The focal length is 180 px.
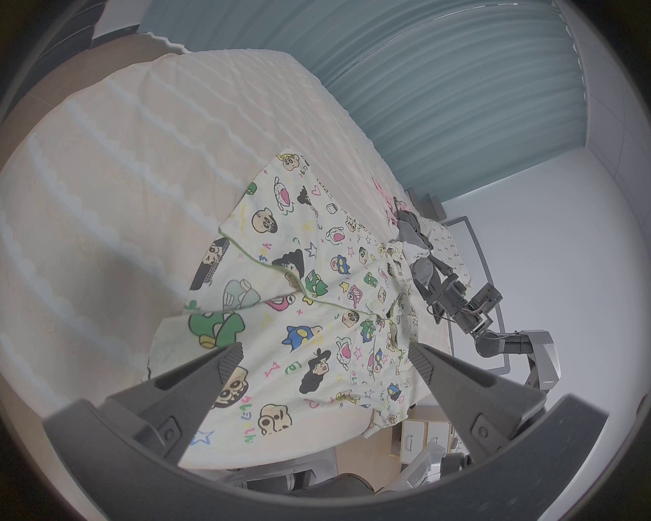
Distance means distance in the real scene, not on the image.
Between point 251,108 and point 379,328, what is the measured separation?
553 millimetres

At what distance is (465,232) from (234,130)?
204.6 centimetres

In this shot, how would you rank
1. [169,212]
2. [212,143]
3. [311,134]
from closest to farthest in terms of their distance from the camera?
[169,212], [212,143], [311,134]

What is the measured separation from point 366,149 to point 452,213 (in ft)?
4.759

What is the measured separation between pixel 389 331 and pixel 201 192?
459 mm

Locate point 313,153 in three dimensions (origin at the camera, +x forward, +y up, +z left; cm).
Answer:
(40.0, 26.8, 2.7)

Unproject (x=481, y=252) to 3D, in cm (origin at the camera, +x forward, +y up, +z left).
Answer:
(127.4, 6.7, -144.3)

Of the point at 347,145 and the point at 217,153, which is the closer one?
the point at 217,153

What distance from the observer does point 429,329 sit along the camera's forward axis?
730 mm

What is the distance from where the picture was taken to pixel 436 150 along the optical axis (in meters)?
1.271

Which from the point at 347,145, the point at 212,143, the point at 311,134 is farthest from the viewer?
the point at 347,145

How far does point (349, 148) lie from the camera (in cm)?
63.0

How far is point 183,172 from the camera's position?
16.3 centimetres

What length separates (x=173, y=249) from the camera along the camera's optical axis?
14.0cm

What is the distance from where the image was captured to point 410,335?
0.499 meters

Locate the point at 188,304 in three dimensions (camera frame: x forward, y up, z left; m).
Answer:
(0.136, -0.041, 0.126)

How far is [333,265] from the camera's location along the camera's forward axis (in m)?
0.319

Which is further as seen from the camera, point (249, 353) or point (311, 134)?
point (311, 134)

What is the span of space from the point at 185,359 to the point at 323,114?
79.5 centimetres

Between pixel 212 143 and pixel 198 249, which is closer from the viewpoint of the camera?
pixel 198 249

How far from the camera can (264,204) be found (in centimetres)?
24.6

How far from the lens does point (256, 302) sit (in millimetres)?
187

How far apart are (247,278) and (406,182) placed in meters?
1.976
